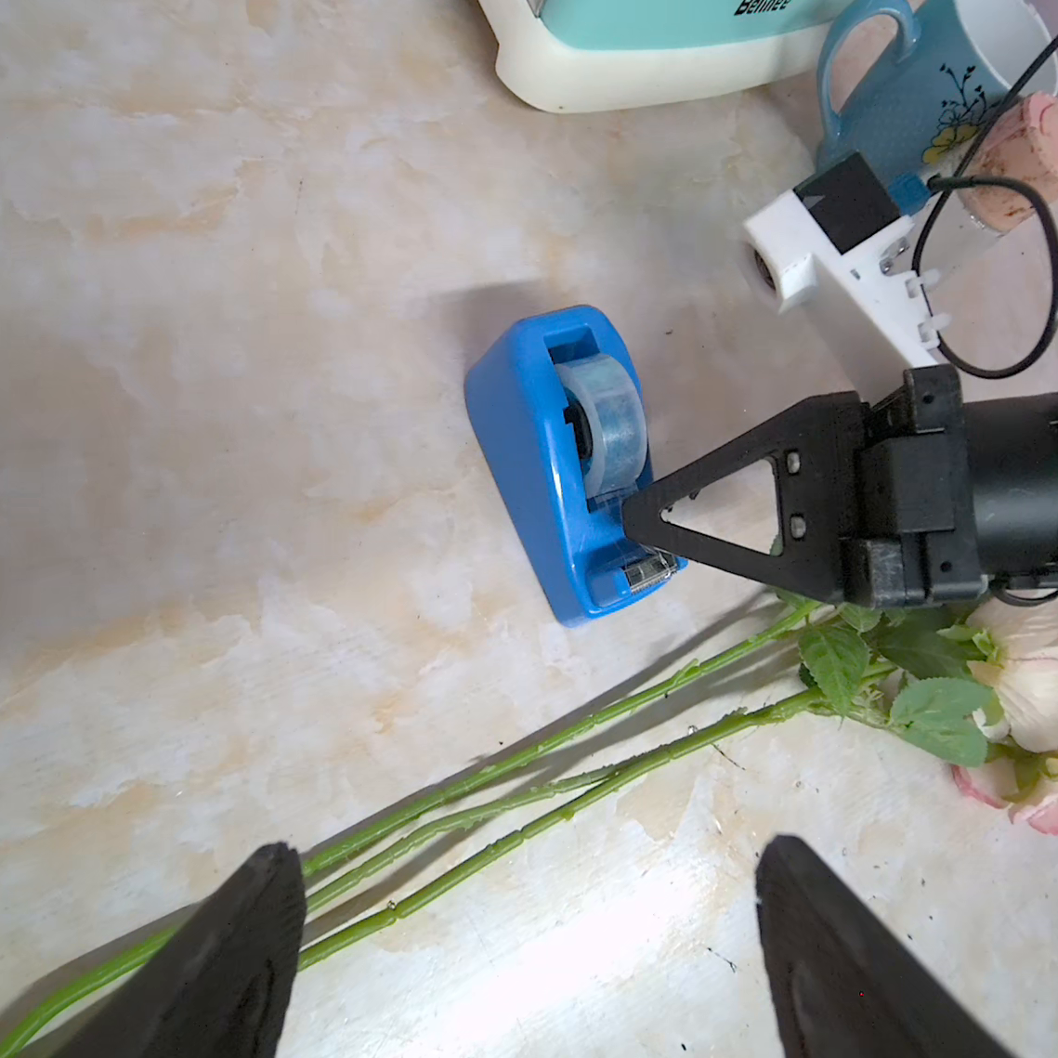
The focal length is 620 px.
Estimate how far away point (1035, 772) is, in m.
0.306
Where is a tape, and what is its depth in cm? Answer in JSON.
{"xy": [522, 445], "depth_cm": 24.7}
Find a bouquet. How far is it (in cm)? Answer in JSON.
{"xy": [1043, 693], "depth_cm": 29.6}
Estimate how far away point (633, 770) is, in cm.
25.6
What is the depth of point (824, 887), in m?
0.081
